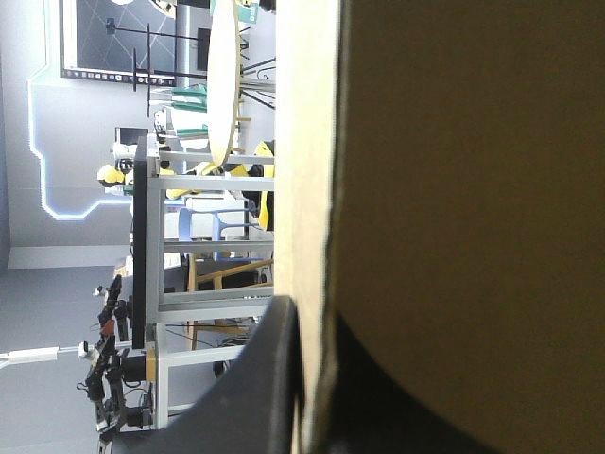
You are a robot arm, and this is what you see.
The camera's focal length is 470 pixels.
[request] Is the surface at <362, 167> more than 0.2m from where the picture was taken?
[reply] No
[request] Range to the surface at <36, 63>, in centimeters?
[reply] 541.0cm
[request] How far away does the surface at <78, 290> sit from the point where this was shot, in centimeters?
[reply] 515.2cm
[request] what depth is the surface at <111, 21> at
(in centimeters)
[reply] 539.4cm
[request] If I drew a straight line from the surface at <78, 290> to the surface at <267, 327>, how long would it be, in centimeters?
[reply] 567.2cm
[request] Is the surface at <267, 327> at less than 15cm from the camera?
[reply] Yes
